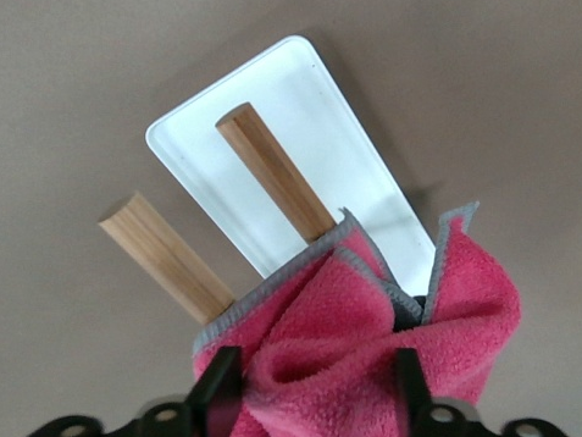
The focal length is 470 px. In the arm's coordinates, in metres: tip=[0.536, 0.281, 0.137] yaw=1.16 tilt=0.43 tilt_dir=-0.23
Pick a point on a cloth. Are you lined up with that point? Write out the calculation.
Cloth: at (358, 359)
Going straight down, the gripper lands at: (318, 370)
Error right in the picture ≈ 0.013 m
Error up in the picture ≈ 0.007 m
Picture right, in the arm's axes = (cos(yaw), sin(yaw)) = (cos(1.16), sin(1.16)) = (0.399, 0.917)
Picture up, in the arm's axes = (-sin(yaw), cos(yaw)) = (-0.917, 0.399)
Move = error right × picture right + error up × picture up = 0.013 × (0.399, 0.917) + 0.007 × (-0.917, 0.399) = (-0.001, 0.015) m
Goal = tip + move = (0.536, 0.281) + (-0.001, 0.015) = (0.535, 0.296) m
Distance to move = √((-0.001)² + 0.015²) = 0.015 m
Lined up (within 0.02 m)? 0.015 < 0.02, so yes
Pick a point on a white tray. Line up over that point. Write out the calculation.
White tray: at (306, 126)
Going straight down, the gripper lands at: (318, 370)
Error right in the picture ≈ 0.000 m
Error up in the picture ≈ 0.036 m
Picture right, in the arm's axes = (cos(yaw), sin(yaw)) = (cos(1.16), sin(1.16)) = (0.399, 0.917)
Picture up, in the arm's axes = (-sin(yaw), cos(yaw)) = (-0.917, 0.399)
Move = error right × picture right + error up × picture up = 0.000 × (0.399, 0.917) + 0.036 × (-0.917, 0.399) = (-0.033, 0.014) m
Goal = tip + move = (0.536, 0.281) + (-0.033, 0.014) = (0.503, 0.295) m
Distance to move = √((-0.033)² + 0.014²) = 0.036 m
Lined up already (within 0.02 m)? 0.036 ≥ 0.02, so no
